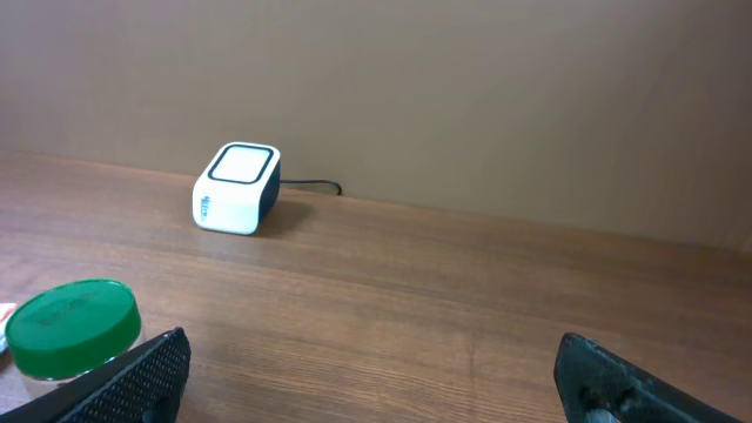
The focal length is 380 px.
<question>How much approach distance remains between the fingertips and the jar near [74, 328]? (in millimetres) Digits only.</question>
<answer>100</answer>
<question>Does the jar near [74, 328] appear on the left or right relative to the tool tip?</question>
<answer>left</answer>
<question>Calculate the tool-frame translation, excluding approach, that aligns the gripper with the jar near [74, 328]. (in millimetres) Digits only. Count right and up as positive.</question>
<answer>-176, -84</answer>
